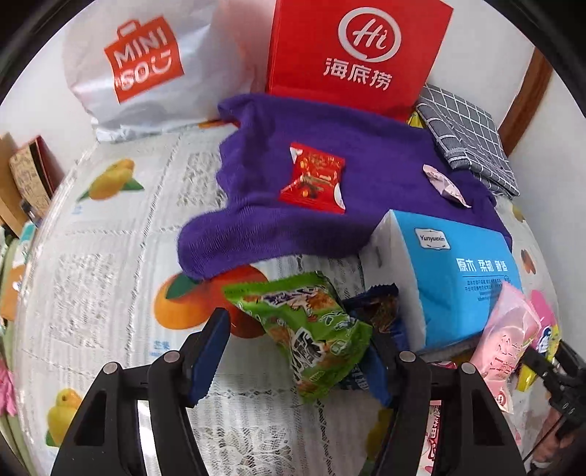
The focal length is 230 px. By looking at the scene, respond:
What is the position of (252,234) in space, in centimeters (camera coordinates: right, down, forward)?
(-2.3, -1.2, 13.8)

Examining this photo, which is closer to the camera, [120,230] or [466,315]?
[466,315]

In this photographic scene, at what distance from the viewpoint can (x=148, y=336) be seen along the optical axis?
0.121 metres

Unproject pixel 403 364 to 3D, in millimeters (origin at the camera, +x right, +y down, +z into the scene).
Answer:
(41, 39, 66)

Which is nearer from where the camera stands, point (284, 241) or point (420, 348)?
point (420, 348)

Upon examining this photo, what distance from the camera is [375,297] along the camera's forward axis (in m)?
0.120

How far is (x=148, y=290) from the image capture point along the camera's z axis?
13.6 cm

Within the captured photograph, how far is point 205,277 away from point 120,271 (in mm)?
74

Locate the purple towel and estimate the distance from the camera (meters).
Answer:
(293, 146), 0.202 meters

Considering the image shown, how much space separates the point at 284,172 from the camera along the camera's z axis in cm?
20.6

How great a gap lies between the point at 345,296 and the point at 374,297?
39 mm

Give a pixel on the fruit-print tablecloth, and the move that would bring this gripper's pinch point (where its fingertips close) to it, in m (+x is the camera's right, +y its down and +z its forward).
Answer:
[110,227], offset (-0.159, -0.059, 0.022)

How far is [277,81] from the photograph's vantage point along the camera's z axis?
0.228 m

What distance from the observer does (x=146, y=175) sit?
188mm

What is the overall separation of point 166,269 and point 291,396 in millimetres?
122

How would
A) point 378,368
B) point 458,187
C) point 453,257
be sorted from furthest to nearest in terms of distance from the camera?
point 458,187
point 453,257
point 378,368

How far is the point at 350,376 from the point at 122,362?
0.484 ft

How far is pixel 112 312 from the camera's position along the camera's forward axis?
0.398ft

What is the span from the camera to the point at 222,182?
168 millimetres
